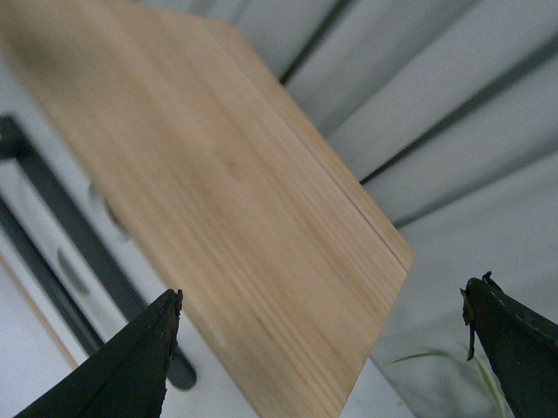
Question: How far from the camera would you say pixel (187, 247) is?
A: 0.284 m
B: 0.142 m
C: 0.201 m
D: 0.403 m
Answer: C: 0.201 m

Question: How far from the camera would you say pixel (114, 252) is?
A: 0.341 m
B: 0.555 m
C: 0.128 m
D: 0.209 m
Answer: D: 0.209 m

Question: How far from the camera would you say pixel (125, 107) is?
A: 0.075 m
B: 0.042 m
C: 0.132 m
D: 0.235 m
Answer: D: 0.235 m

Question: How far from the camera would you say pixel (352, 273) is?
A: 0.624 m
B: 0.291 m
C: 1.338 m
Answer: B: 0.291 m

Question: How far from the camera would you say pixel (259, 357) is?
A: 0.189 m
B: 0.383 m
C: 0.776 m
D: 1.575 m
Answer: A: 0.189 m

